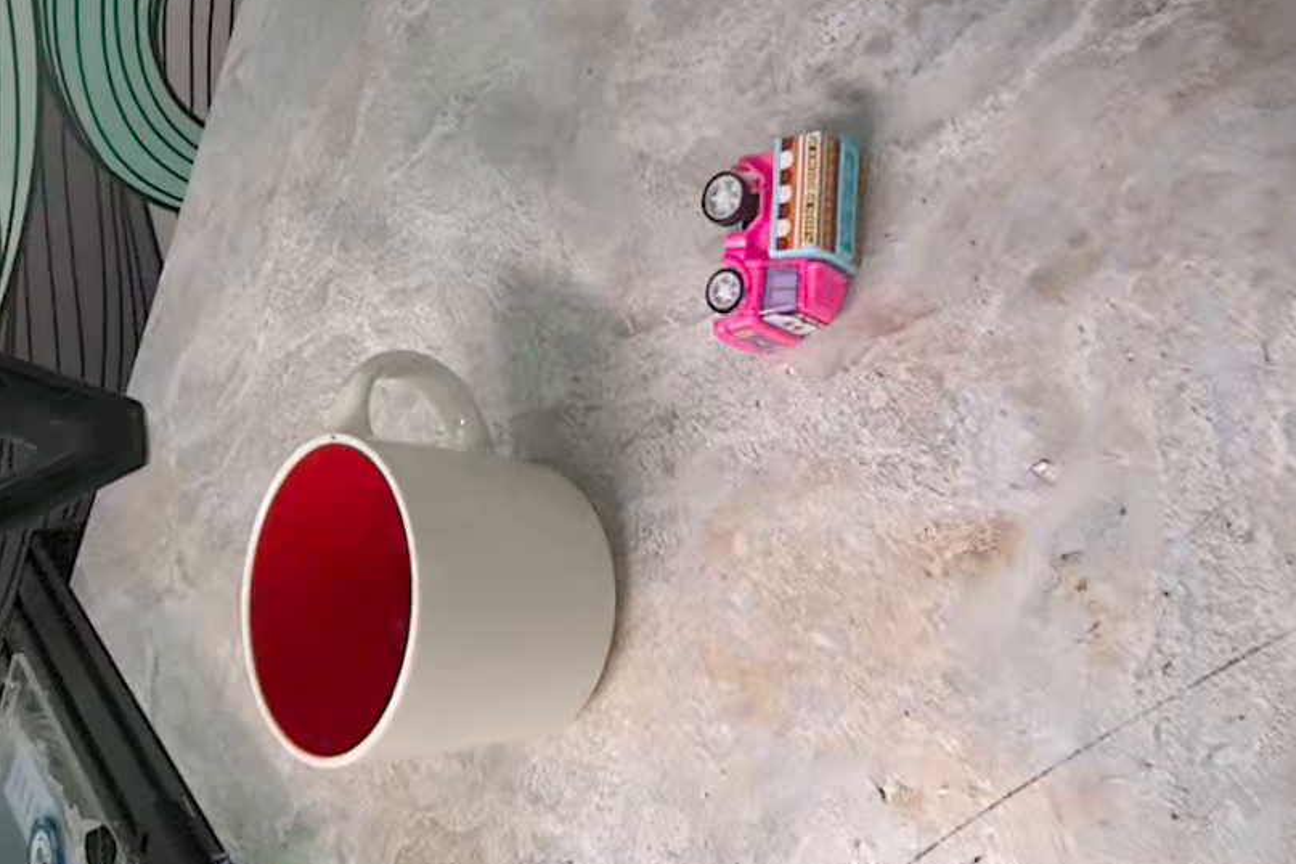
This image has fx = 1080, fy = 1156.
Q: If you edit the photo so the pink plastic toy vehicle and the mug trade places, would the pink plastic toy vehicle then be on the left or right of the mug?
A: Left
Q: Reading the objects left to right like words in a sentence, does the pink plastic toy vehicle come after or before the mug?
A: After
